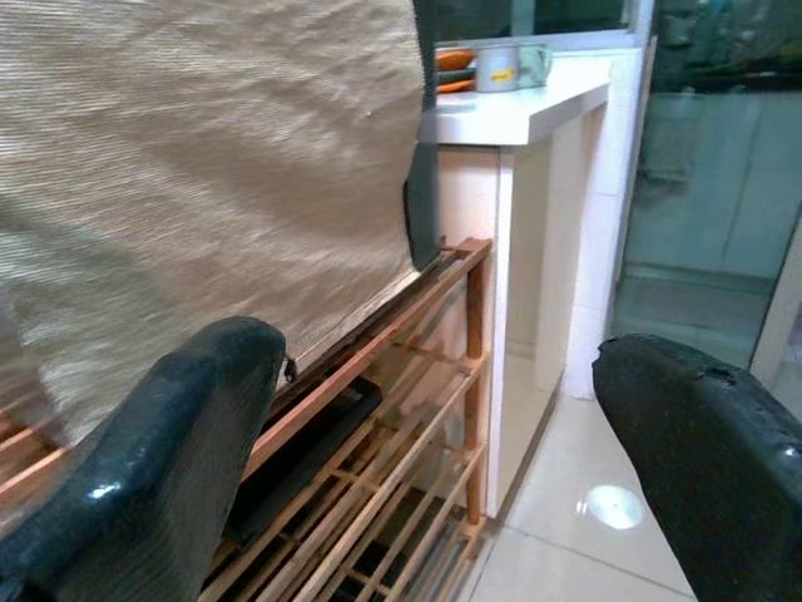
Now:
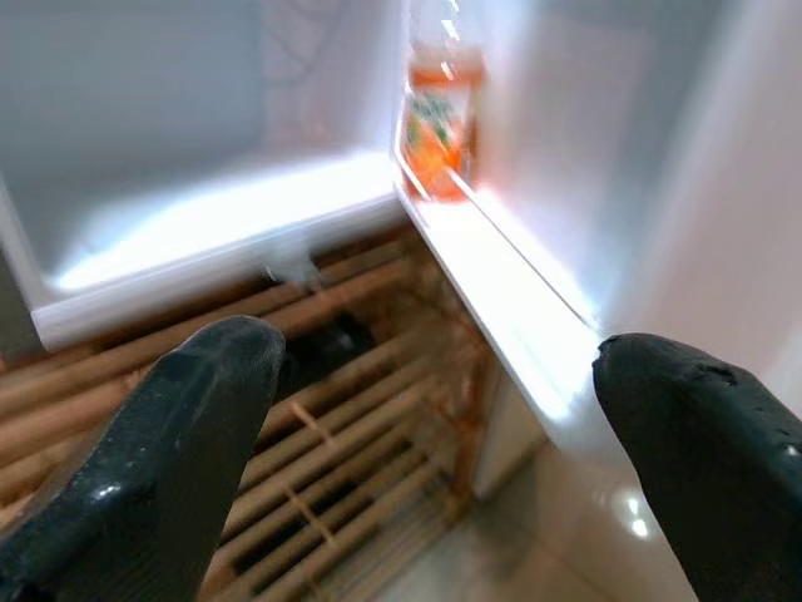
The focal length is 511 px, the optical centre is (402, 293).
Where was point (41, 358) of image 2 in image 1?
hidden
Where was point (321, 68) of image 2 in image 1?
hidden
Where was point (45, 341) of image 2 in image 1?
hidden
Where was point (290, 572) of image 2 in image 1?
out of view
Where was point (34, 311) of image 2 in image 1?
hidden
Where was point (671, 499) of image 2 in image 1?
on the gripper
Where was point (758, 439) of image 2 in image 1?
on the gripper
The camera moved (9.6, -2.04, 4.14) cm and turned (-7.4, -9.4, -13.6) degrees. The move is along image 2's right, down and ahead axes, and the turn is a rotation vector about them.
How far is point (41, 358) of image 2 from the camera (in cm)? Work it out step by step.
Match in image 1: hidden, so can't triangulate
Depth by eye ≈ 33.4 cm
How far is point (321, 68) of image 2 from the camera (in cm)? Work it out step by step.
Match in image 1: hidden, so can't triangulate
Depth by eye ≈ 57.8 cm
